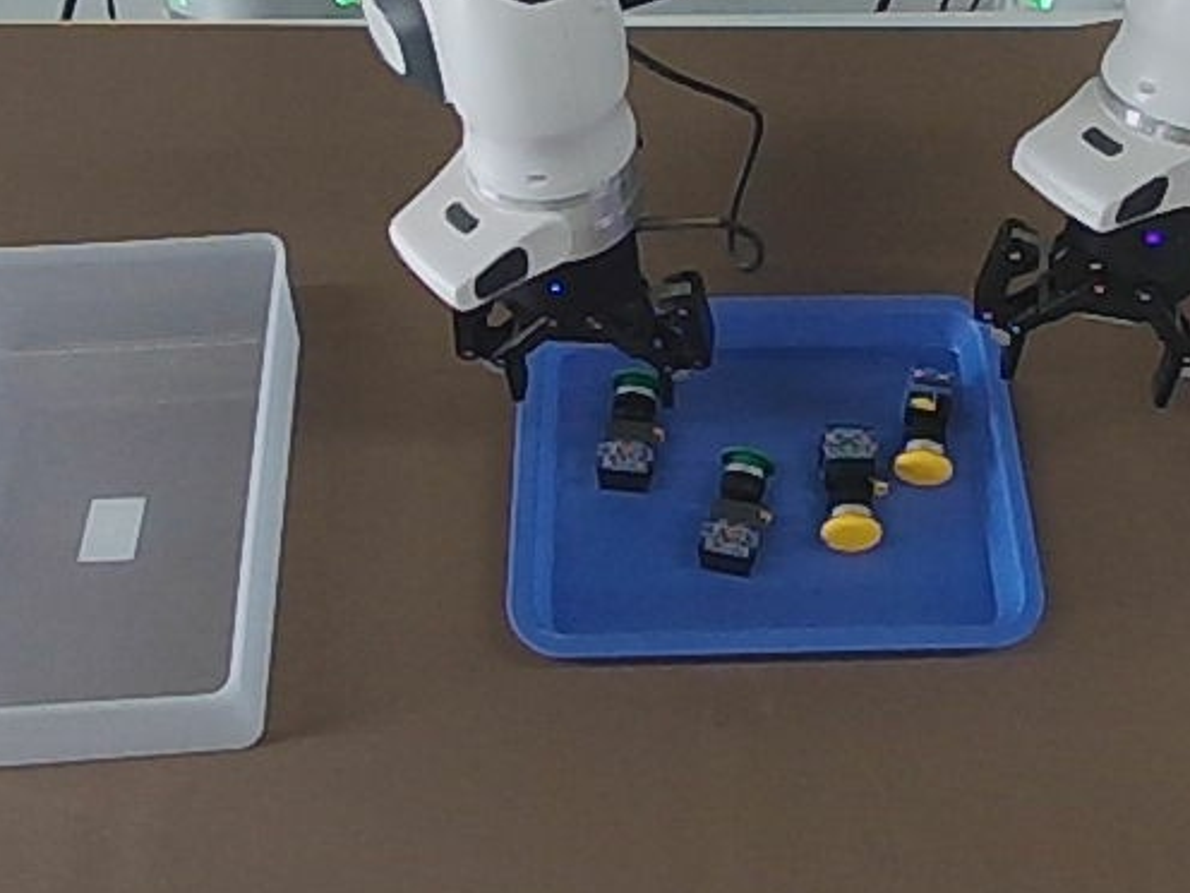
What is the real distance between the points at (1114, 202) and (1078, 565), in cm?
33.5
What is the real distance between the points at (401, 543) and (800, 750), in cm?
28.8
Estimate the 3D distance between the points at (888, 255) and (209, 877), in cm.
61.5
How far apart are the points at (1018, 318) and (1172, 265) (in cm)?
10.0
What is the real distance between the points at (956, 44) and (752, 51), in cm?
17.3
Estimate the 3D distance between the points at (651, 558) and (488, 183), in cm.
32.5
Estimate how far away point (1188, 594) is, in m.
0.95
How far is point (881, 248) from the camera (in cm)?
111.0
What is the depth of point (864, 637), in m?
0.91
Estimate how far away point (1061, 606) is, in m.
0.94
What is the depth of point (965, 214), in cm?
113.4
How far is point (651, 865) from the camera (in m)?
0.84
